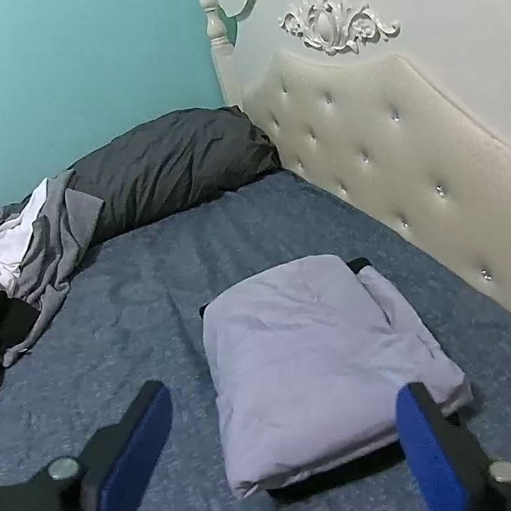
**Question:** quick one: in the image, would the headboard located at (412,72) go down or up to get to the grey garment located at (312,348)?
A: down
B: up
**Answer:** A: down

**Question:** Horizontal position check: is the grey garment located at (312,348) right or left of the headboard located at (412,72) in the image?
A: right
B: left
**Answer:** B: left

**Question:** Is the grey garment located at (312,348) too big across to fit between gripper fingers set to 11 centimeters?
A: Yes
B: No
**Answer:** A: Yes

